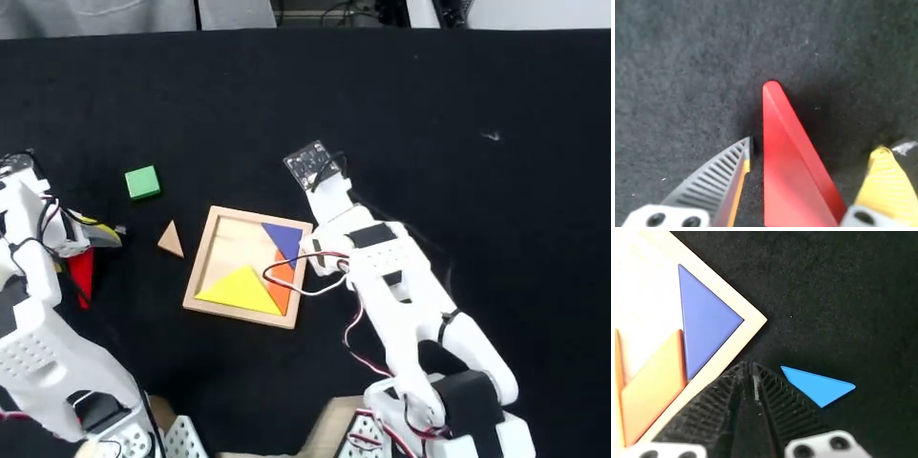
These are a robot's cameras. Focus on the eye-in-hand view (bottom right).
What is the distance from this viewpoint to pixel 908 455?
161mm

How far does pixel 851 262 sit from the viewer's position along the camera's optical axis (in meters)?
0.147

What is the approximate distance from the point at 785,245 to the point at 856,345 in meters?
0.078

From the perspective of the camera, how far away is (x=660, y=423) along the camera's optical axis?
14.5 cm

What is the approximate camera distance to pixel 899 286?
0.151 meters

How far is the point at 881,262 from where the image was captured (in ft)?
0.487

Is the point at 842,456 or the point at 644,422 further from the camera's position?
the point at 644,422

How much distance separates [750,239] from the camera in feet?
0.465

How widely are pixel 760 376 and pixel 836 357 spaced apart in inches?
2.25

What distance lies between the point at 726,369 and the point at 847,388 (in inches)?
2.97

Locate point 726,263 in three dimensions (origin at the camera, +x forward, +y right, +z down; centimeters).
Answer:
(14.2, -2.5, -4.9)

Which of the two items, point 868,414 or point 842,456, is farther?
point 868,414

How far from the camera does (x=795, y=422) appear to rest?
0.090 meters

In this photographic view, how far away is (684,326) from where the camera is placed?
140 millimetres

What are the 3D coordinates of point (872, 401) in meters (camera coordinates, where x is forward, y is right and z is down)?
(0.156, 0.070, 0.038)

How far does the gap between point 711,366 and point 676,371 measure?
0.067 feet

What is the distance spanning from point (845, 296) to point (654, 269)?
0.387ft

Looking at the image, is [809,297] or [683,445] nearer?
[683,445]

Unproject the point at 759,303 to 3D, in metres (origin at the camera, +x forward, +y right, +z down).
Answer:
(0.146, -0.005, -0.026)

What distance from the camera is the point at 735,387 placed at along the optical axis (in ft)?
0.365

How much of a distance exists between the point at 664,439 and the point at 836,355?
10.9cm
